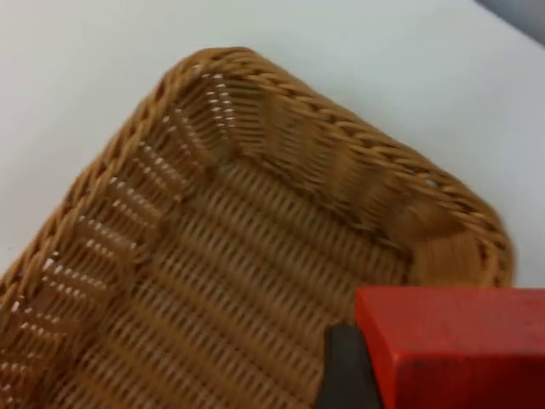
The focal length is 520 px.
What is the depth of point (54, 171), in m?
0.333
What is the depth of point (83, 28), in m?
0.356
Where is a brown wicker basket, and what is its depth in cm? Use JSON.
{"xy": [186, 277], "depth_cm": 29.7}
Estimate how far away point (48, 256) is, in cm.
25.2
